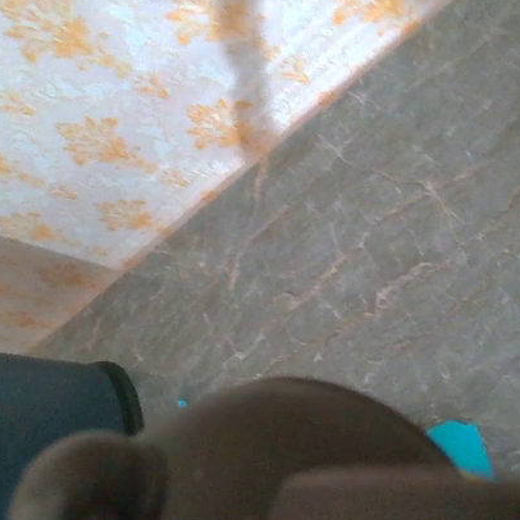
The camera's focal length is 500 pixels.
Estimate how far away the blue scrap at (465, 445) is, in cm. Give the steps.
Physical span ≈ 2.9 cm
Edges: (443, 422), (494, 474)
Apparent span = √((494 - 443)² + (474 - 422)²) = 73 px
Depth = focal length × physical span / apparent span = 500 × 2.9 / 73 = 19.9 cm
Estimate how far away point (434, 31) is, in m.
0.29
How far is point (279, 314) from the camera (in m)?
0.32
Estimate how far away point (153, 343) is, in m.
0.43
